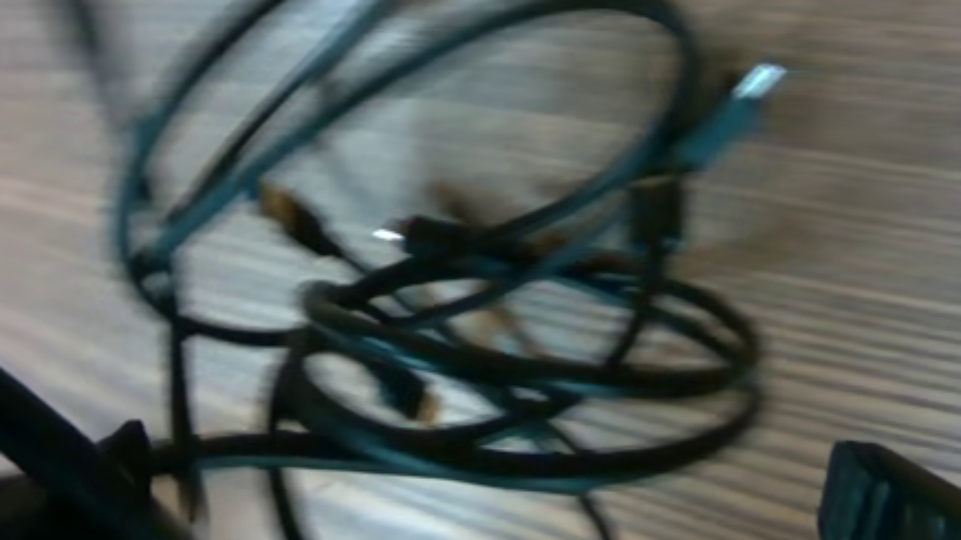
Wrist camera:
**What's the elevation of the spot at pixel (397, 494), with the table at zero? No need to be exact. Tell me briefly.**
It's 0 centimetres up.

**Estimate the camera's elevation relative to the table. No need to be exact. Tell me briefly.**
The camera is at 20 centimetres.

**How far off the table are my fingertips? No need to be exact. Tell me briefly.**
The tips are 13 centimetres up.

